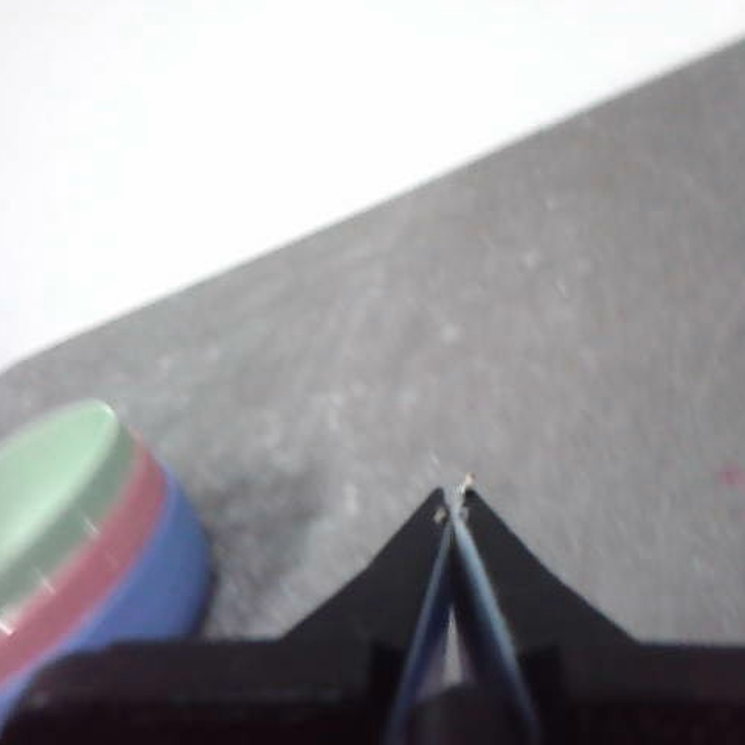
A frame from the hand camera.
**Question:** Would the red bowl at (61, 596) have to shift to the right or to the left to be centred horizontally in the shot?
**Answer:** right

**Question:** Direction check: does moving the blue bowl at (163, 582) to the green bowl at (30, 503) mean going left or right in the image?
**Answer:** left

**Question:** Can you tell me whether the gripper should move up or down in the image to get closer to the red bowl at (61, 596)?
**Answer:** down

